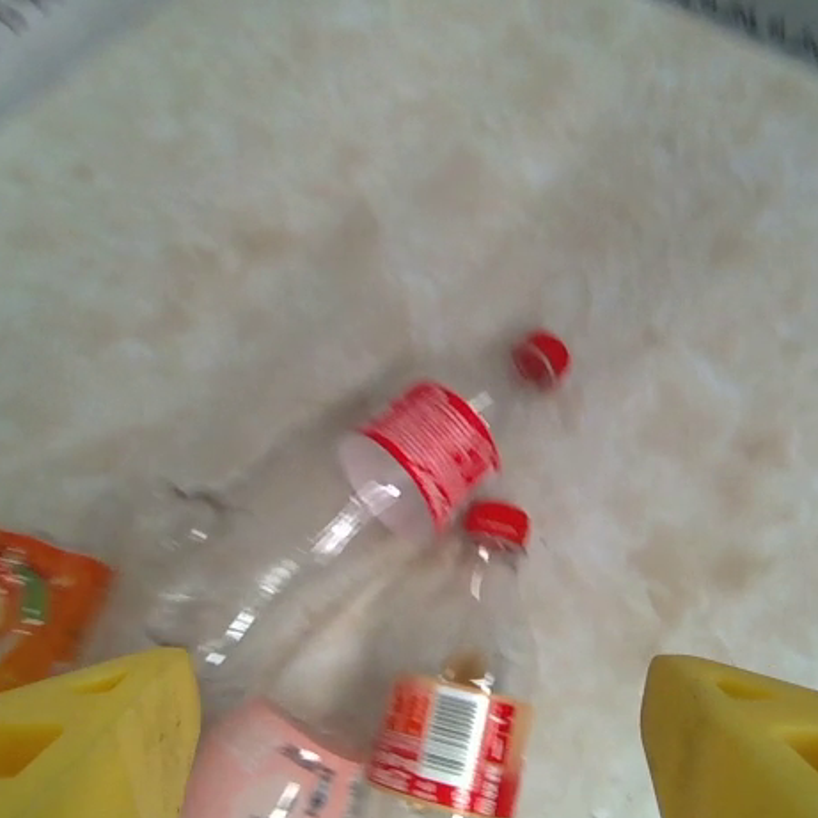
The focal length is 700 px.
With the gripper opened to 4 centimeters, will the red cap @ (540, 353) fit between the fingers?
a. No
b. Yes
b. Yes
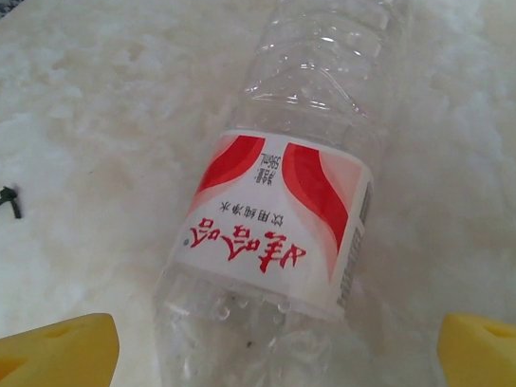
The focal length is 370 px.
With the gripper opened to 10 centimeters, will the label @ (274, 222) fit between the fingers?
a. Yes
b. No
a. Yes
